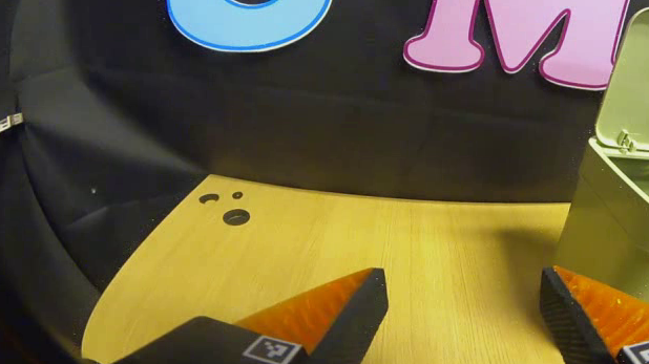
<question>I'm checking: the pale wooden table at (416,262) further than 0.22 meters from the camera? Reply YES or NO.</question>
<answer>YES</answer>
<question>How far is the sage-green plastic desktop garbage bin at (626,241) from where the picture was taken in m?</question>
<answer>0.198 meters</answer>
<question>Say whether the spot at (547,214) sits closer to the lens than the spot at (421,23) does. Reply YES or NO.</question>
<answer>NO</answer>
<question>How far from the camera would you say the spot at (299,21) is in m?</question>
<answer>0.394 meters</answer>
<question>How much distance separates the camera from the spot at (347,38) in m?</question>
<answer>0.427 meters</answer>
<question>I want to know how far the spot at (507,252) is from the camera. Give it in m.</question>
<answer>0.496 meters</answer>
